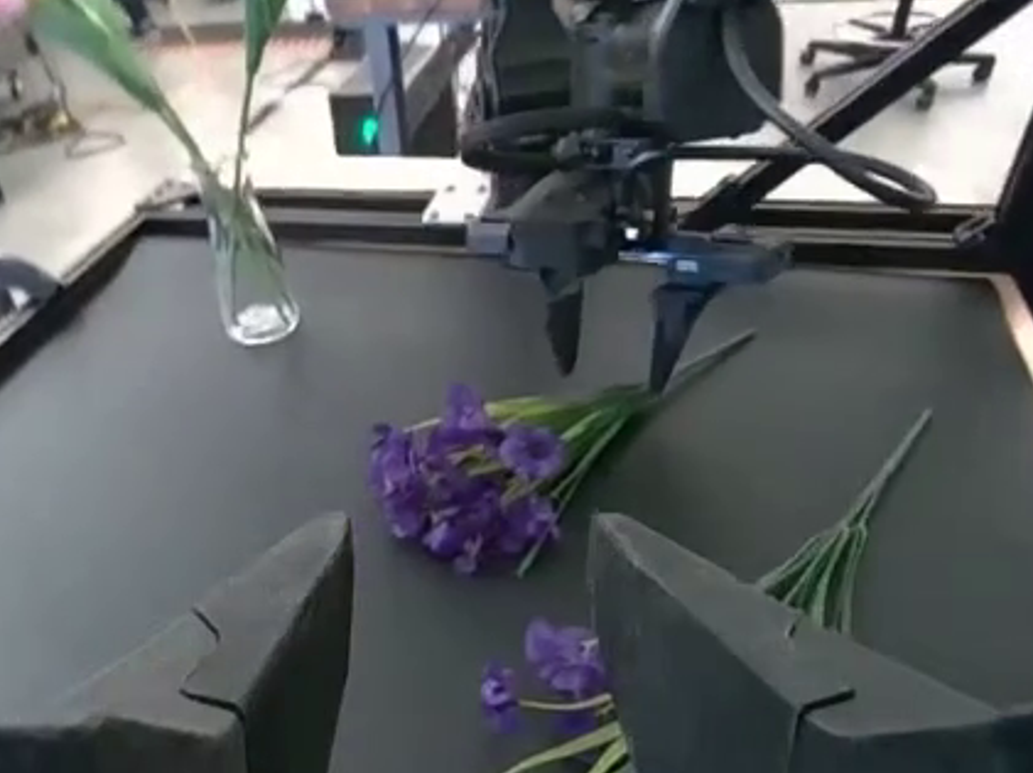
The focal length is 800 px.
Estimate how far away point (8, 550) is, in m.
0.464
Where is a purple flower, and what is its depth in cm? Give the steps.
Position in the image: (531, 447)
Endpoints: (504, 442), (563, 464)
Span in pixels = sqrt((563 - 504)^2 + (464 - 442)^2) = 63 px
Actual span ≈ 3.2 cm
Depth = focal length * actual span / span in pixels = 800 * 3.2 / 63 = 40.6 cm
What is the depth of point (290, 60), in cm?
393.8
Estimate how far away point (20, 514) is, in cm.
48.7
